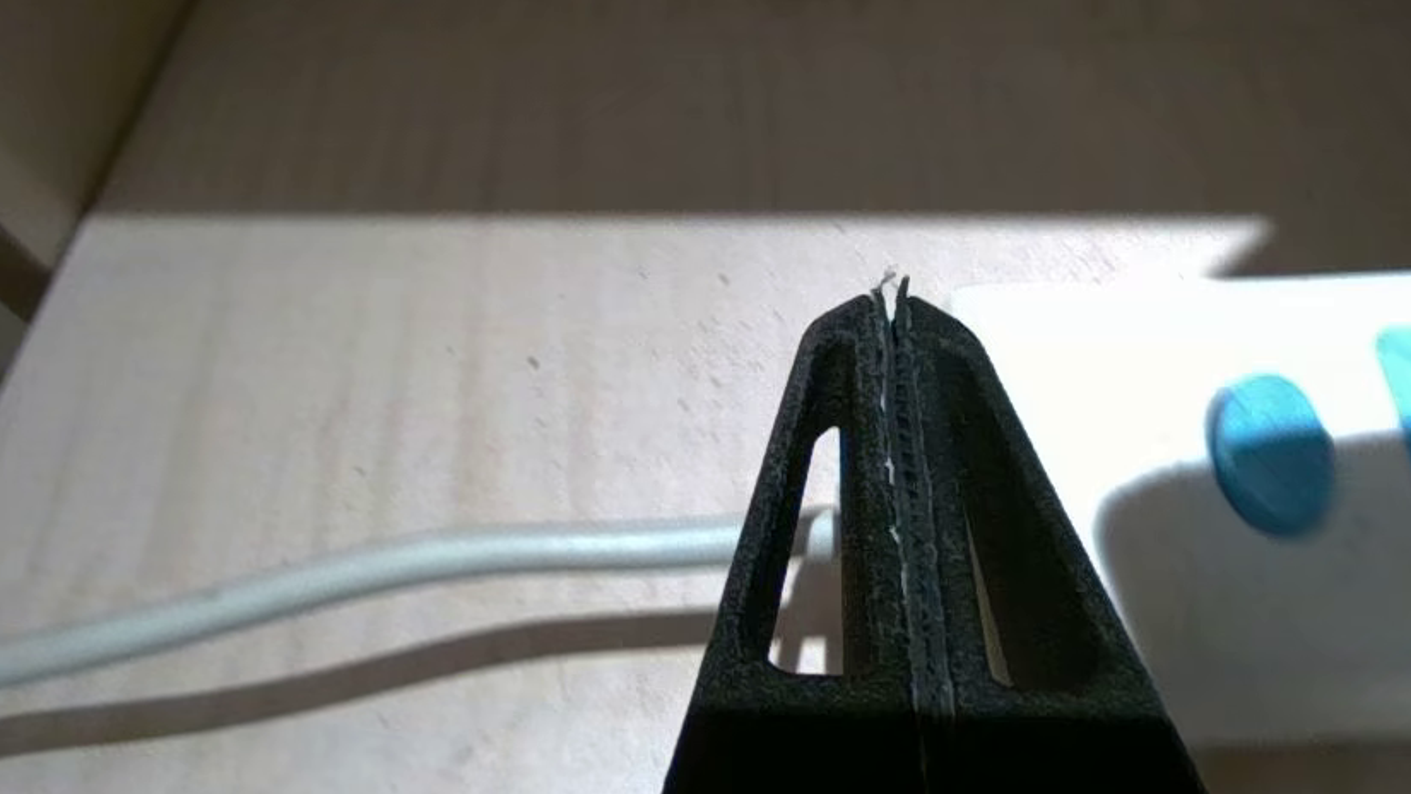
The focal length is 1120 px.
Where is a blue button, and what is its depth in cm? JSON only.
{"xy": [1269, 442], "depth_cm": 18.4}
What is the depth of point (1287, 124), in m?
0.231
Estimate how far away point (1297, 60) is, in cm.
24.0
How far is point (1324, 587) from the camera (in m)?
0.171
